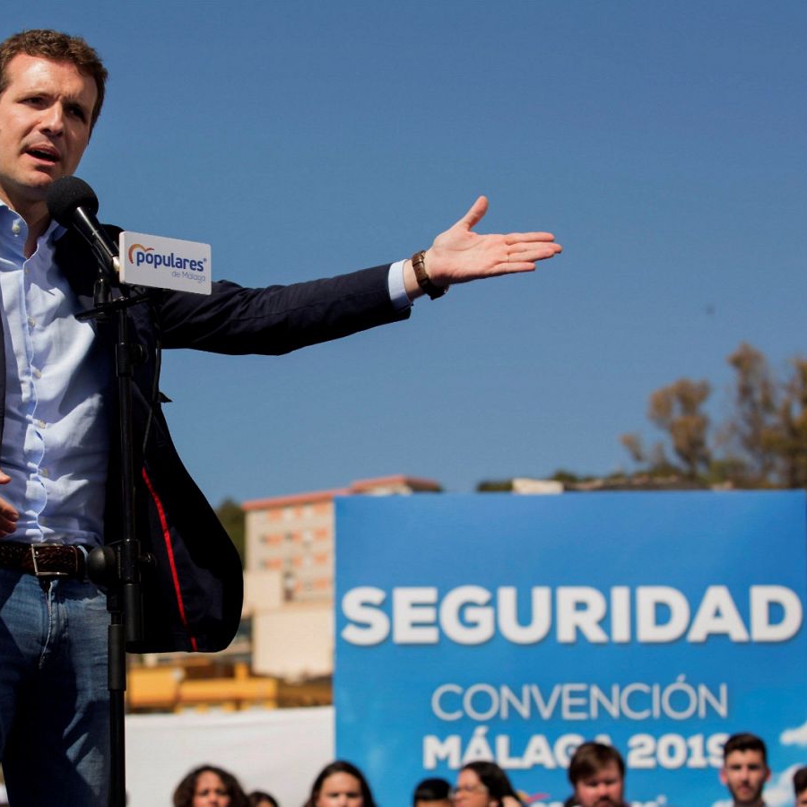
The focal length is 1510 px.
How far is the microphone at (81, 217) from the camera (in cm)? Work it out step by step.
Edges: (68, 175), (108, 275)
Physical size across the view ≈ 18.9 cm
Size in pixels = sqrt((108 - 68)^2 + (275 - 175)^2) = 108 px
Depth = focal length * physical size / size in pixels = 1510 * 18.9 / 108 = 264.2 cm
